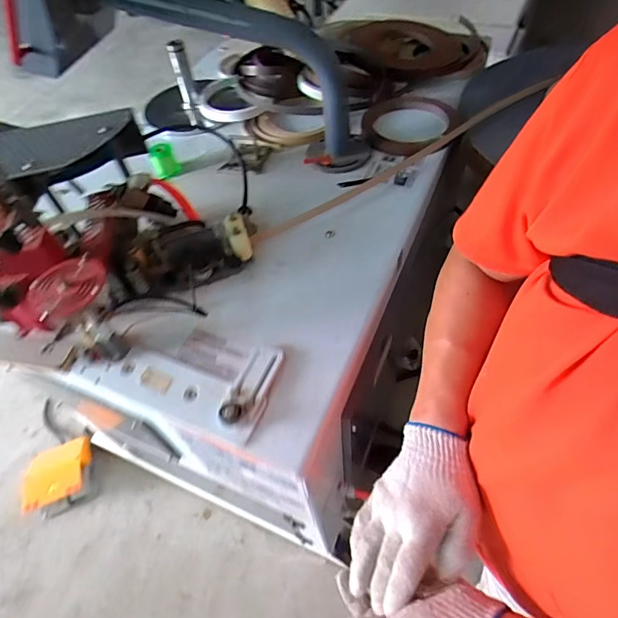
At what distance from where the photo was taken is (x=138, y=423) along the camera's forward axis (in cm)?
75.3

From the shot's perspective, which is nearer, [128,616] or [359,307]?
[359,307]

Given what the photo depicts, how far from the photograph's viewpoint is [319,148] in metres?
1.068

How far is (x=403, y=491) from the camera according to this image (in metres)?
0.422

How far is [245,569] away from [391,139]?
50.29 inches

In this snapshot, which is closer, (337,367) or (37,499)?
(337,367)

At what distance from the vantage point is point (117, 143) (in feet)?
2.742

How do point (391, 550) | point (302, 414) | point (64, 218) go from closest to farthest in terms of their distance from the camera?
point (391, 550)
point (302, 414)
point (64, 218)

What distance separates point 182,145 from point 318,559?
1223 mm

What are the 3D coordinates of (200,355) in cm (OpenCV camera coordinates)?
(-18.5, 8.0, 73.7)

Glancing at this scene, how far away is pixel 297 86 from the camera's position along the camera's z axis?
1.172 meters

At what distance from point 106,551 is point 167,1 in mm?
1491

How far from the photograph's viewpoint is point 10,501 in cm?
145.7

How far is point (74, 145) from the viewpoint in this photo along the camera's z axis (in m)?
0.828

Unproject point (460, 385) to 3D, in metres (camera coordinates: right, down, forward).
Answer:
(0.157, 0.079, 0.445)

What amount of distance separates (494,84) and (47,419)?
6.068ft

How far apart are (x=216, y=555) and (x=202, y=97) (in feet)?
4.474

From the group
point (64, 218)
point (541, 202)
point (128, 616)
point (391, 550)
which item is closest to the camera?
point (541, 202)

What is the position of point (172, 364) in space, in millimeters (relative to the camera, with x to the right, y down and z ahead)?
(-229, 93, 724)

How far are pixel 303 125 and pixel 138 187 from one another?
0.505m

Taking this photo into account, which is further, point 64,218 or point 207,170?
point 207,170

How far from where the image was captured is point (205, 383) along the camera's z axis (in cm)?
70.3

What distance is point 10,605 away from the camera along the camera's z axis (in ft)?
4.120
